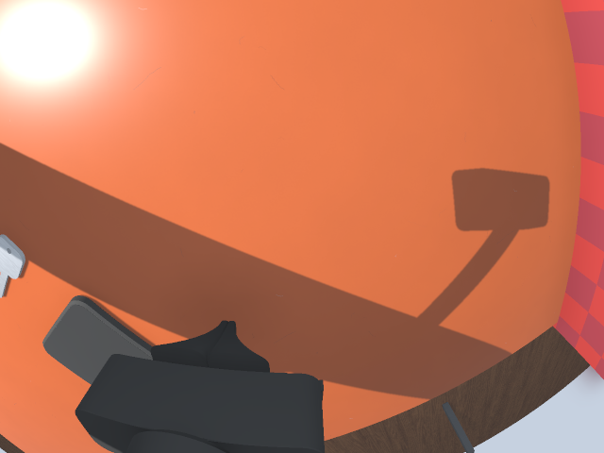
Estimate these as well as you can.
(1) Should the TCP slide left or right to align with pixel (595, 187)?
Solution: right
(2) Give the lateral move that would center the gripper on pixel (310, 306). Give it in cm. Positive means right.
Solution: 4.5
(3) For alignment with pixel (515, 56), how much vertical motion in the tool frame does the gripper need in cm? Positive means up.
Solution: 15.6
